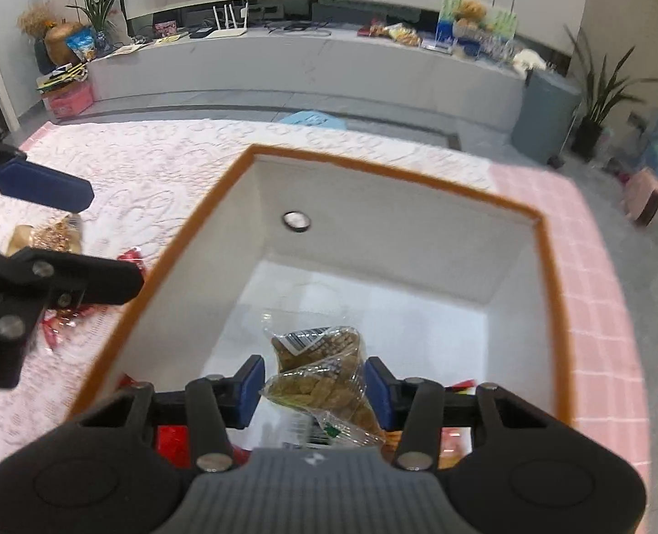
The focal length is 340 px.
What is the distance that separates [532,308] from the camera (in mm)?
188

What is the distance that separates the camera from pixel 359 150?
43.5 cm

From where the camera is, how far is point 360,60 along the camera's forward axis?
4.377ft

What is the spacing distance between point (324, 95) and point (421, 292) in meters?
1.490

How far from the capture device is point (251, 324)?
264 mm

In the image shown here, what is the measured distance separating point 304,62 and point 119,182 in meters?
1.313

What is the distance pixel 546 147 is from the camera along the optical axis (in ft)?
3.955

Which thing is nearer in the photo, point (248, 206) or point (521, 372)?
point (521, 372)

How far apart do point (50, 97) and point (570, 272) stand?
258.0 cm

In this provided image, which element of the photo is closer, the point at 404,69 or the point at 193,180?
the point at 193,180

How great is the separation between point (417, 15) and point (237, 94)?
1000mm

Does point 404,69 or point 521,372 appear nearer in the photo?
point 521,372

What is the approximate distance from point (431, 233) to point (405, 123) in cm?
129.4

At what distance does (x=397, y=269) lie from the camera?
0.281 metres

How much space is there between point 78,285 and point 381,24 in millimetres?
1808

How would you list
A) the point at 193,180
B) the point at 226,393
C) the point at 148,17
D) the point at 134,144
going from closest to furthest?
the point at 226,393, the point at 193,180, the point at 134,144, the point at 148,17

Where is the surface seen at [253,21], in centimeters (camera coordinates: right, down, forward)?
(-37.6, -129.3, 141.6)

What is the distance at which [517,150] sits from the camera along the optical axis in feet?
4.284

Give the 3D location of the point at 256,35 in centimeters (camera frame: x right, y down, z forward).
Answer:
(-32.6, -109.8, 131.9)

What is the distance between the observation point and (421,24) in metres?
1.354

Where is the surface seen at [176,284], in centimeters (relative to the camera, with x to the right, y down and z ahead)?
(-8.3, 0.9, 17.5)

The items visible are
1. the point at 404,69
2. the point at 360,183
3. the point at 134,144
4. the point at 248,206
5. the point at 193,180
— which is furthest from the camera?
the point at 404,69

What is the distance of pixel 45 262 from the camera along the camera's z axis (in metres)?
0.079
